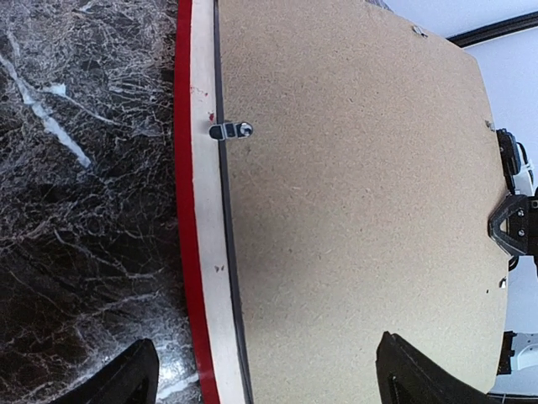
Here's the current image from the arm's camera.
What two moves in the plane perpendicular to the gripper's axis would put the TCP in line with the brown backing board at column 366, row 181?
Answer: right: 6.1 cm; up: 3.1 cm
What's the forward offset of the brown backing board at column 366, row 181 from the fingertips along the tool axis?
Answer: about 9.7 cm
